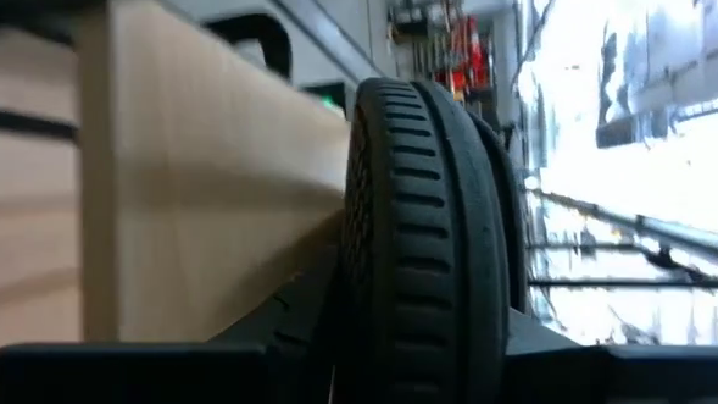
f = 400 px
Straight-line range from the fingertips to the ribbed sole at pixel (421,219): 2.0 inches.
